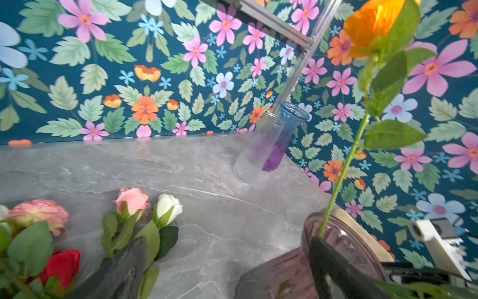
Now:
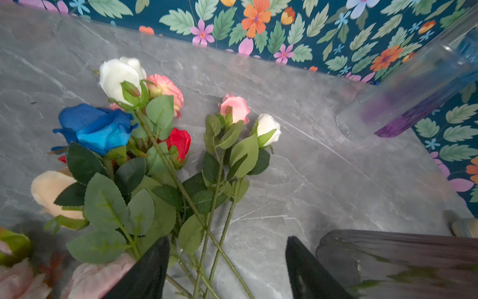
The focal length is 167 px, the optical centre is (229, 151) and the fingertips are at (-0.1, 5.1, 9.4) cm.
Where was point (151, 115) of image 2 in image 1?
[16, 255]
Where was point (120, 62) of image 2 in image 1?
out of view
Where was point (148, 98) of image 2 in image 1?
[10, 236]
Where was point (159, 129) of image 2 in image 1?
[29, 265]
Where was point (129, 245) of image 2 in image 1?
out of view
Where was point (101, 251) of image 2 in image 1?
out of view
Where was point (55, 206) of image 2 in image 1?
out of view
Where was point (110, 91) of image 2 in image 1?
out of view
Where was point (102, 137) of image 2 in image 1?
out of view
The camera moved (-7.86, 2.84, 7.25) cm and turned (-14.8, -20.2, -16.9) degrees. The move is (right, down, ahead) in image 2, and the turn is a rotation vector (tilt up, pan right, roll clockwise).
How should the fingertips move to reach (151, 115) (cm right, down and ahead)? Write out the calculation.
In image 1: (16, 255)
Lens distortion: small, but non-square pixels can throw off triangulation
Estimated depth ≈ 21.6 cm
Right of the camera ≈ -10.1 cm
Down from the camera ≈ -4.3 cm
From the fingertips = (right, down, depth) − fingertips = (-10.1, -4.3, 21.6) − (-0.1, 5.1, 9.4) = (-10.0, -9.4, 12.2) cm
Between the fingers? no
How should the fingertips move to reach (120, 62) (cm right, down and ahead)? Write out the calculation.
In image 1: out of view, so can't triangulate
Estimated depth ≈ 19.4 cm
Right of the camera ≈ -12.6 cm
Down from the camera ≈ -9.7 cm
From the fingertips = (right, down, depth) − fingertips = (-12.6, -9.7, 19.4) − (-0.1, 5.1, 9.4) = (-12.5, -14.8, 10.0) cm
Between the fingers? no
